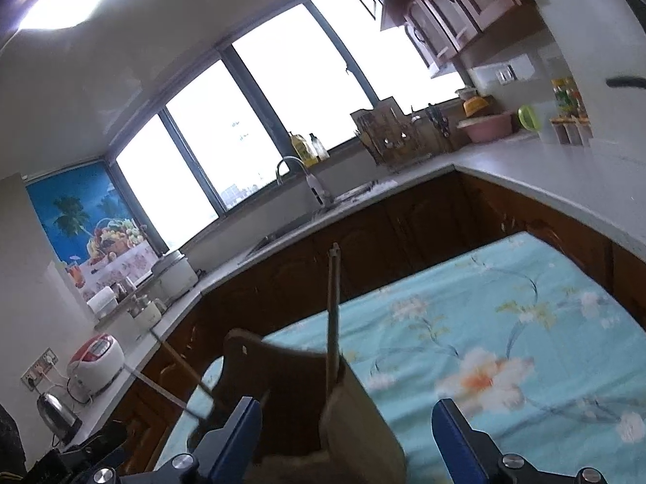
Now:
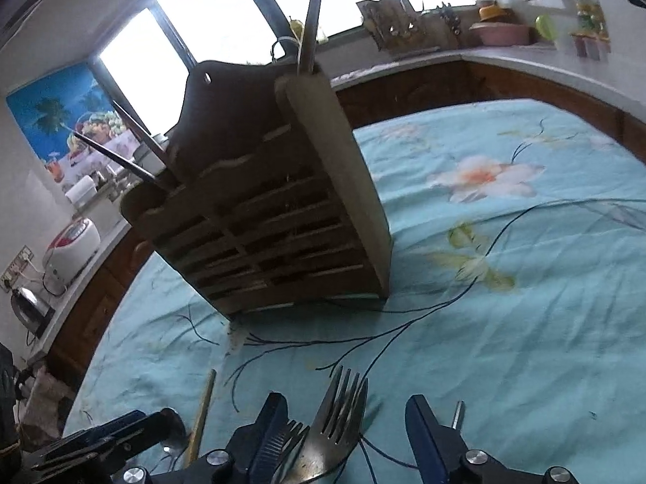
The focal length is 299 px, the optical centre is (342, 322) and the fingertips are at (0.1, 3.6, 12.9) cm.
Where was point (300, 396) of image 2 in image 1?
out of view
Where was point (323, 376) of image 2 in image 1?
out of view
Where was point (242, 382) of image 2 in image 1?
out of view
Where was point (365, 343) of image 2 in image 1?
out of view
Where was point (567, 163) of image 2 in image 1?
[556, 347]
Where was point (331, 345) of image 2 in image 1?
out of view
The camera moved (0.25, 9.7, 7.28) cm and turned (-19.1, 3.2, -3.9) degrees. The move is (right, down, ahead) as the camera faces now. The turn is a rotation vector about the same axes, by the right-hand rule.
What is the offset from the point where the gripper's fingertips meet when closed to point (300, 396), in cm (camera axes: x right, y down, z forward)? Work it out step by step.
In image 1: out of view, so can't triangulate
Depth ≈ 15.4 cm
Right of the camera = (x - centre x) · depth / focal length = (300 - 342) · 15.4 / 299 = -2.2 cm
Down from the camera = (y - centre y) · depth / focal length = (396 - 322) · 15.4 / 299 = 3.8 cm
From the fingertips = (right, down, depth) - fingertips = (-2.2, 3.8, 15.4) - (0.1, 3.6, 12.9) = (-2.3, 0.2, 2.5) cm
Is that point where the fingertips would close? no
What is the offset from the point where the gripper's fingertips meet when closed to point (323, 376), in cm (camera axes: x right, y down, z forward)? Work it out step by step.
In image 1: out of view, so can't triangulate
Depth ≈ 15.5 cm
Right of the camera = (x - centre x) · depth / focal length = (323 - 342) · 15.5 / 299 = -1.0 cm
Down from the camera = (y - centre y) · depth / focal length = (376 - 322) · 15.5 / 299 = 2.8 cm
From the fingertips = (right, down, depth) - fingertips = (-1.0, 2.8, 15.5) - (0.1, 3.6, 12.9) = (-1.1, -0.8, 2.6) cm
Is that point where the fingertips would close? no
